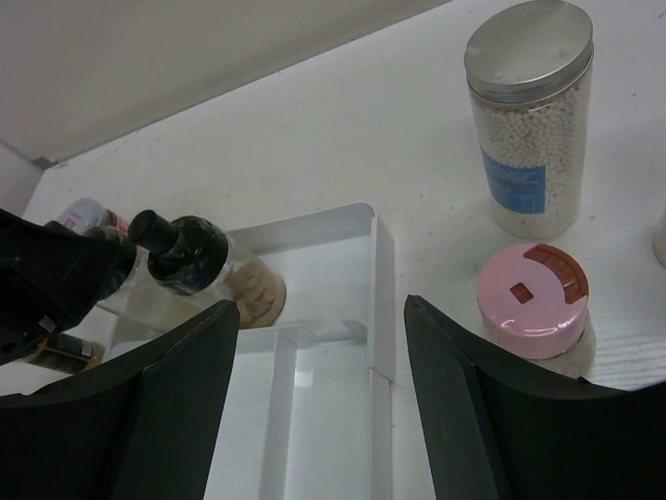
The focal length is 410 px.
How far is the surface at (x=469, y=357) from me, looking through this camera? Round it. about 9 cm
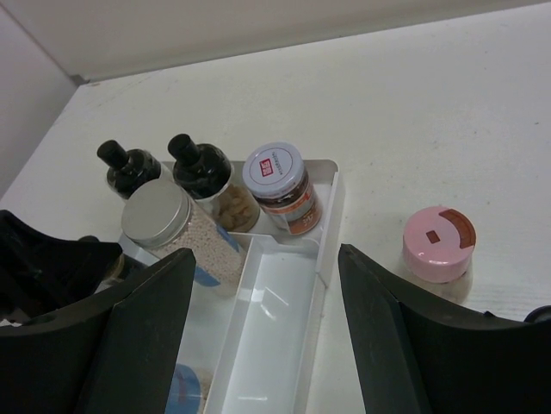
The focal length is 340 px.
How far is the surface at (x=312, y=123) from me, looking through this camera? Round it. about 48 cm
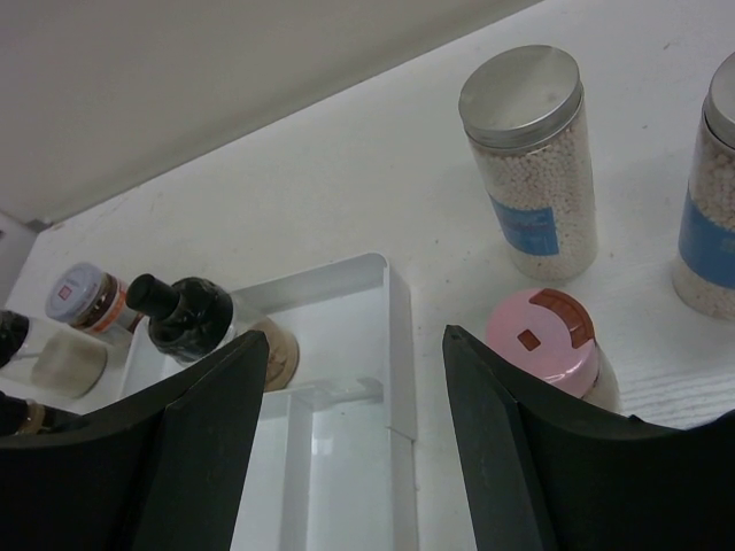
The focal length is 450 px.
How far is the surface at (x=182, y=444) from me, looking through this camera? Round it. about 8 cm
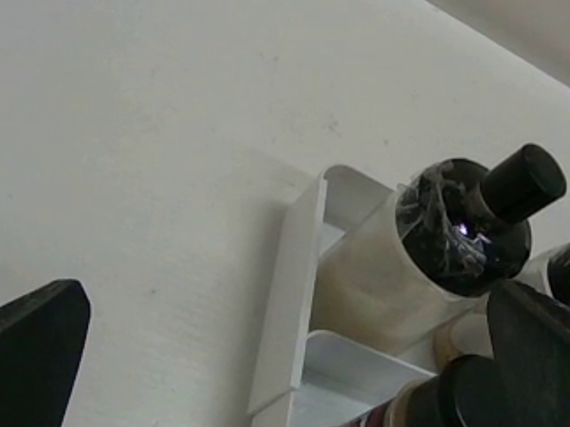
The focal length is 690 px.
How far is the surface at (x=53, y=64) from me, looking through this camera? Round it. about 36 cm
